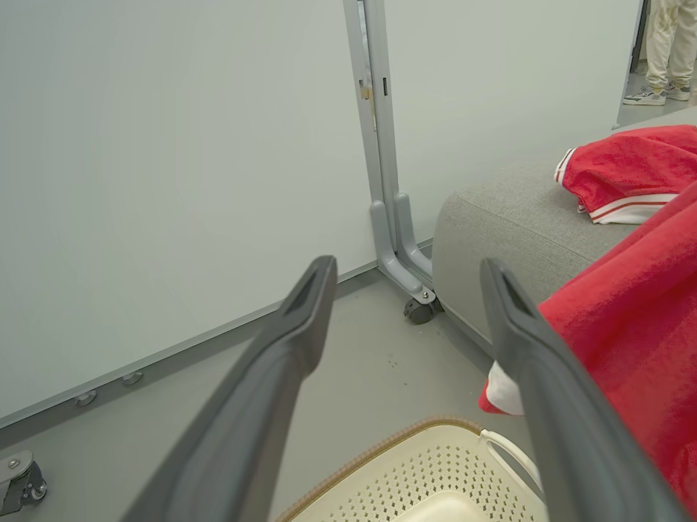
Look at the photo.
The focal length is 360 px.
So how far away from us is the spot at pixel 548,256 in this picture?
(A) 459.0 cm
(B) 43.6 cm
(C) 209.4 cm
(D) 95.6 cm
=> B
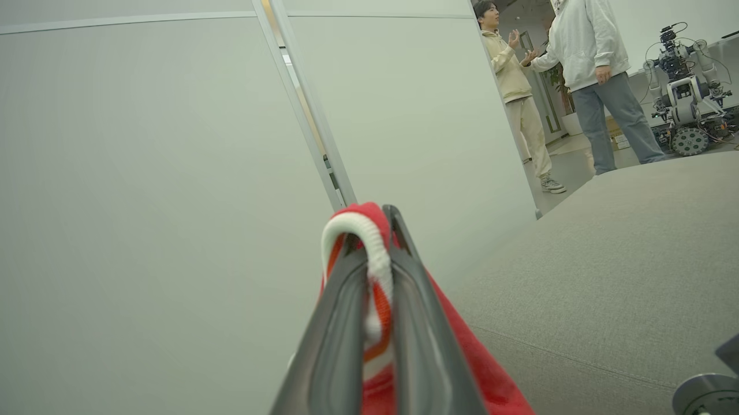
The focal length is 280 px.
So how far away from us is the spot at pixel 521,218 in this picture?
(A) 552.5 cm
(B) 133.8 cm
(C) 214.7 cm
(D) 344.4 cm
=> B
